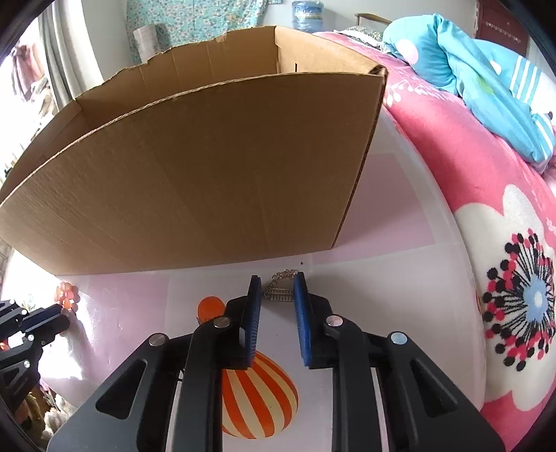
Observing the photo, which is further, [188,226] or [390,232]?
[390,232]

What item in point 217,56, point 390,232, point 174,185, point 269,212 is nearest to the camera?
point 174,185

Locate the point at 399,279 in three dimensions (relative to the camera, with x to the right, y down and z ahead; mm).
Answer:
(83, 33, 124)

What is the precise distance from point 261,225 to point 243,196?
0.024m

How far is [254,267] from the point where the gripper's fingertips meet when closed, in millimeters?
21

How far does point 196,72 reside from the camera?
7.63 inches

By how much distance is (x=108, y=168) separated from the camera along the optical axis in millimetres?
55

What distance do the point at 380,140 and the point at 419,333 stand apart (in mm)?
185

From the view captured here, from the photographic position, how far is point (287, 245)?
12.7 cm

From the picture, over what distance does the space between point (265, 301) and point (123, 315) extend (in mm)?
110

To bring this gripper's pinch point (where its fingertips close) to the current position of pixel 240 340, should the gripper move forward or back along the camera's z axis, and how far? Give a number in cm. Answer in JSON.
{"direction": "back", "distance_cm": 5.7}

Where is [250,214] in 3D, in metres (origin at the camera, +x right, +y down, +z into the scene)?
(-0.011, -0.007, 0.094)

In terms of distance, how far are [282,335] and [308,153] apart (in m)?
0.099

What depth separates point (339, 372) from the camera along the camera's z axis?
0.177ft

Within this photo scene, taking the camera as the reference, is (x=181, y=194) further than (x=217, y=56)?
No

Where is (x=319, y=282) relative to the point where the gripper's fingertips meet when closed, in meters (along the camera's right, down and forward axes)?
(0.026, -0.004, 0.001)

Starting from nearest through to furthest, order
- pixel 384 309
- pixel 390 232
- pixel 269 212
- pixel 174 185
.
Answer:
1. pixel 174 185
2. pixel 269 212
3. pixel 384 309
4. pixel 390 232

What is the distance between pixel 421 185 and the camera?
0.162 metres

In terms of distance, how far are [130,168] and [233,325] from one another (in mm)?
69

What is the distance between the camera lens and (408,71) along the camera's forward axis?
0.304 m

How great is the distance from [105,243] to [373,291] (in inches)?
6.59

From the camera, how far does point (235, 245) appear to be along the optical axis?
0.388 feet

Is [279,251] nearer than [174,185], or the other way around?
[174,185]

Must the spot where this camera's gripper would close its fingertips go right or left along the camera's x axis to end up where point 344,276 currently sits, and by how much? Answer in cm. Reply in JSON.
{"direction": "right", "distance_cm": 4.3}

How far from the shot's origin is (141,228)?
0.294ft

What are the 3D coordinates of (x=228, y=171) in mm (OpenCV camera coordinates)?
(-16, -20, 69)

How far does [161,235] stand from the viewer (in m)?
0.098
